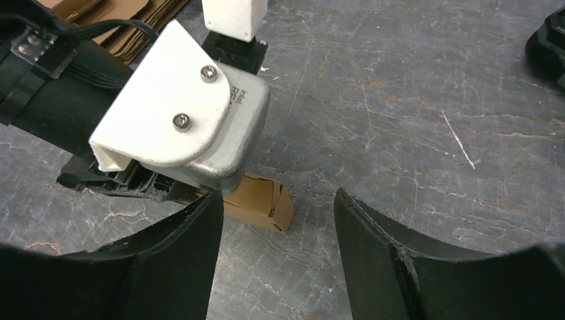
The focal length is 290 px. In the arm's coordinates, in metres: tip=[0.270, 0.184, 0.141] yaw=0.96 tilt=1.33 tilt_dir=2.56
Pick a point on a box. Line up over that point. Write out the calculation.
Box: pixel (258, 205)
Spot straight below the gripper: (278, 193)
Gap right in the image: about -0.020 m
Gap up in the image: about 0.009 m (measured in the arm's xy plane; from this camera angle, the point appears below the landing spot)
Image right, in the arm's axes = (cos(yaw), sin(yaw)) = (cos(0.96), sin(0.96)) = (0.574, 0.819)
Image up, in the arm's axes = (-sin(yaw), cos(yaw)) = (-0.819, 0.574)
Move = gap right * image right + gap up * image up = -0.020 * (0.574, 0.819) + 0.009 * (-0.819, 0.574) = (-0.019, -0.011) m
Target = tip + move = (0.270, 0.184) + (-0.019, -0.011) = (0.251, 0.173) m
Distance to move = sqrt((-0.019)^2 + (-0.011)^2) = 0.022 m
Lined up to begin with (within 0.02 m)? 0.022 >= 0.02, so no
